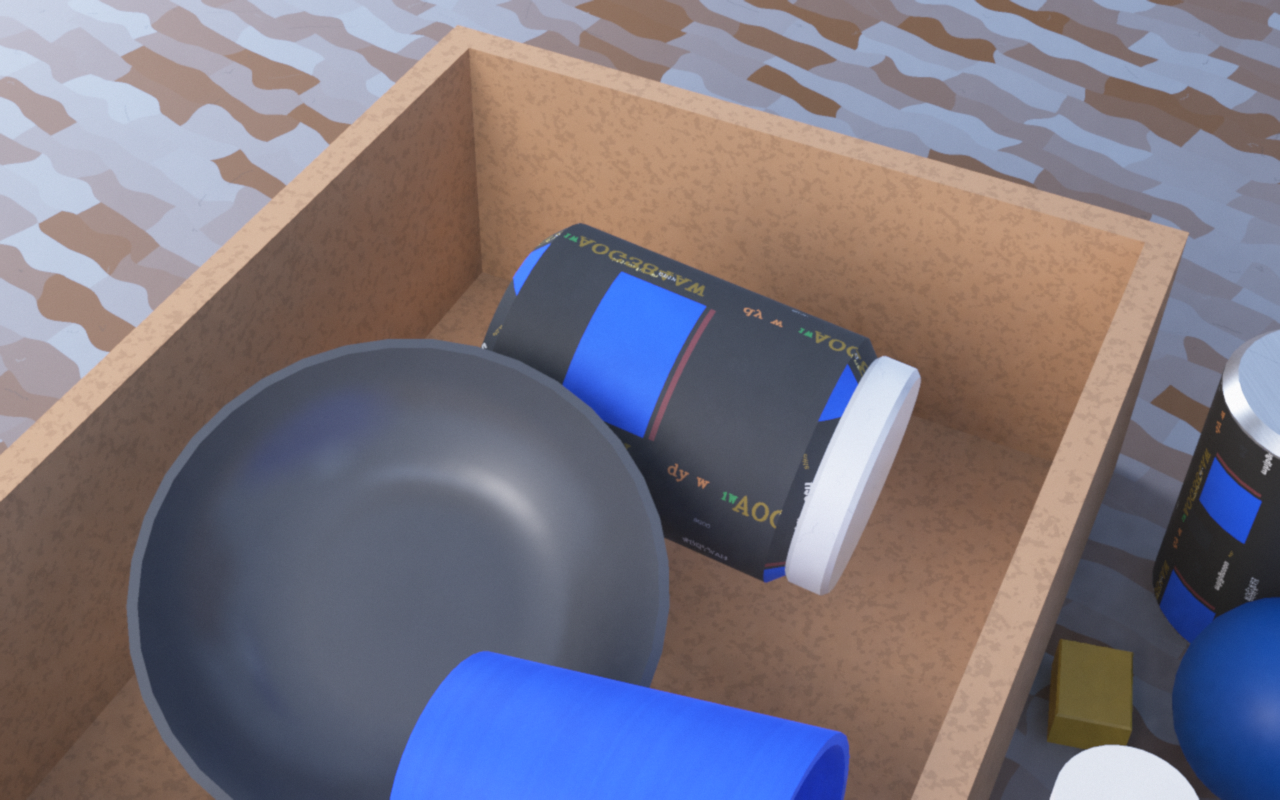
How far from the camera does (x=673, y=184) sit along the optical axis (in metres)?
0.67

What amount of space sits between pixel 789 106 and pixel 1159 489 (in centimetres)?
29.6

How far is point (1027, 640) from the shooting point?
0.46 metres

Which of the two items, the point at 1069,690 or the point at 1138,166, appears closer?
the point at 1069,690

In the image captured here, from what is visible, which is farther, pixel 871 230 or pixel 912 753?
pixel 871 230

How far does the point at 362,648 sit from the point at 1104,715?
25.3 centimetres

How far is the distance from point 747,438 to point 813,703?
128 millimetres

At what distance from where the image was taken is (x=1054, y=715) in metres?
0.57

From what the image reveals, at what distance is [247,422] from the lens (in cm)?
50.0

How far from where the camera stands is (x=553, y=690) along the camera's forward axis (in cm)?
41.0

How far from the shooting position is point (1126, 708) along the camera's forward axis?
1.877 ft

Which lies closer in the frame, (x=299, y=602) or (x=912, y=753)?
(x=299, y=602)

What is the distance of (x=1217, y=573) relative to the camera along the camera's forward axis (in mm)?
581

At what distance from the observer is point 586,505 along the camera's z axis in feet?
1.67

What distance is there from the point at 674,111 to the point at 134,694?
294mm

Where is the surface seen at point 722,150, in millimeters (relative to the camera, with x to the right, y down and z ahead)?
(32, -97, 649)

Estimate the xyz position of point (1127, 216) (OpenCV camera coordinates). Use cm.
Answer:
(17.5, -6.6, 60.2)
